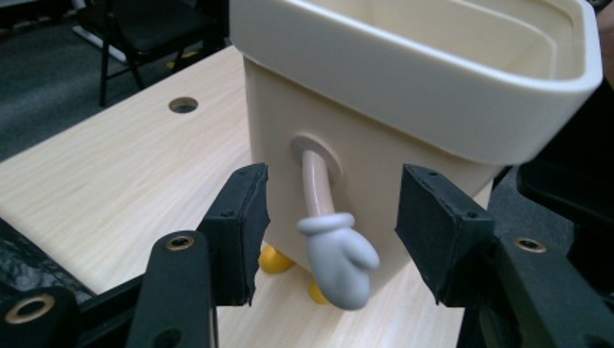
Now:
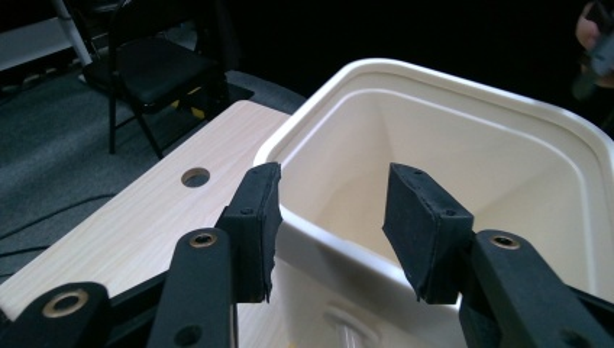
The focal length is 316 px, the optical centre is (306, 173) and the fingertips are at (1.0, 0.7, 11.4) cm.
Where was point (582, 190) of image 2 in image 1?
[553, 57]
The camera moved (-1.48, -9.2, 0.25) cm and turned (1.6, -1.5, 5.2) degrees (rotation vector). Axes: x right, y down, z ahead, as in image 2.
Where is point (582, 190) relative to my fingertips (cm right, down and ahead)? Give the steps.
In image 1: (553, 57)
Lens distortion: small
Corrected for the turn = (553, 57) rotated by (-1.6, 1.5, -5.2) degrees = (552, 42)
Shift in y = 42 − 190 = -148 px
Pixels from centre = 42 − 173 = -131 px
Depth = (focal length × move down − pixels from centre × move ahead) ÷ shift = (316 × (-9.2) − (-131) × 0.25) ÷ (-148) = (-2907.2 − (-32.75)) ÷ (-148) = -2874.45 ÷ (-148) = 19.4 cm
Right of the camera ≈ 17.2 cm
Down from the camera ≈ 1.0 cm
From the fingertips = (right, down, depth) − fingertips = (17.2, 1.0, 19.4) − (1.0, 0.7, 11.4) = (16.2, 0.3, 8.0) cm
Is that point where the fingertips would close? no
